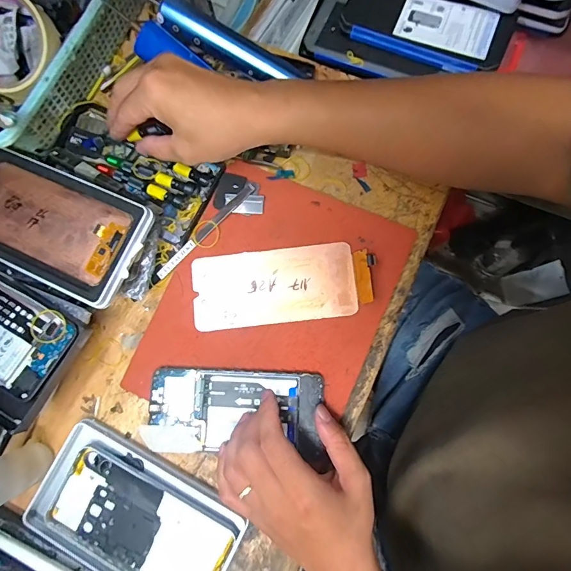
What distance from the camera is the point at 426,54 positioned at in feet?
1.309

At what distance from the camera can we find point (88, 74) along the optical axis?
0.391 m

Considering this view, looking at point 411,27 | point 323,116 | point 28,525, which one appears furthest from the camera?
point 411,27

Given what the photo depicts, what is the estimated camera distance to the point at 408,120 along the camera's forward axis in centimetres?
29.8

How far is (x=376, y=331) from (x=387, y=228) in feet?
0.339

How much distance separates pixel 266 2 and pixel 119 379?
0.522 meters

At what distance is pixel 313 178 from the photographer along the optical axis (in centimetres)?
39.3

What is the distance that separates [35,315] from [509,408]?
1.339 feet

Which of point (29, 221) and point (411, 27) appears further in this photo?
point (411, 27)

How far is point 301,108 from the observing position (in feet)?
0.952

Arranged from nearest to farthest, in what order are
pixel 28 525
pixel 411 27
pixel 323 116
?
pixel 323 116 < pixel 28 525 < pixel 411 27

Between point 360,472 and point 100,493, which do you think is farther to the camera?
point 100,493

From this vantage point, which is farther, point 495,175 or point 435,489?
point 435,489

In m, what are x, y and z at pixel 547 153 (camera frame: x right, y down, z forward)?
(0.191, -0.096, 0.277)

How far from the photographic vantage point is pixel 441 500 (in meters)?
0.344

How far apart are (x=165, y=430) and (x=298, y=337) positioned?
149 millimetres

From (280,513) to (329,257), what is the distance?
0.223 meters

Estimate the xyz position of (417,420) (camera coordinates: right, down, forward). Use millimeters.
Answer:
(150, 155, 435)

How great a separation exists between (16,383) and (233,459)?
192 millimetres

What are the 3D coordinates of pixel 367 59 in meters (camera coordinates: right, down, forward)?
(0.089, -0.246, 0.415)

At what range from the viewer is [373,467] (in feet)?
1.607

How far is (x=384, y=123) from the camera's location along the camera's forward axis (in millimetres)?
301

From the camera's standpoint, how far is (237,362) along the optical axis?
1.193 feet
